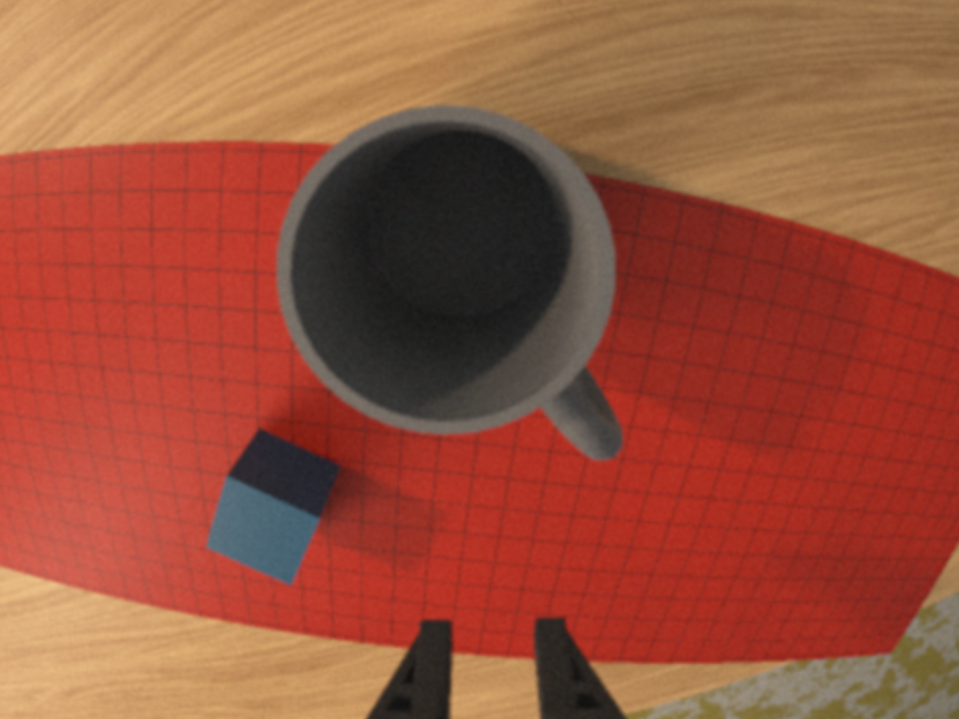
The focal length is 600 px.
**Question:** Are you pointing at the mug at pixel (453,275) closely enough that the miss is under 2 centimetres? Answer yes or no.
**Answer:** no

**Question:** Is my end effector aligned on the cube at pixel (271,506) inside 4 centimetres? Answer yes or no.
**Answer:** no

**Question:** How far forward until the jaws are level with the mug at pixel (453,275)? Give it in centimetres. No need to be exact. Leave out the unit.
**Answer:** 10

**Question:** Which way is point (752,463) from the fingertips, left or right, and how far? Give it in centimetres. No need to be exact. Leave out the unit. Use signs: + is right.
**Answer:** 11

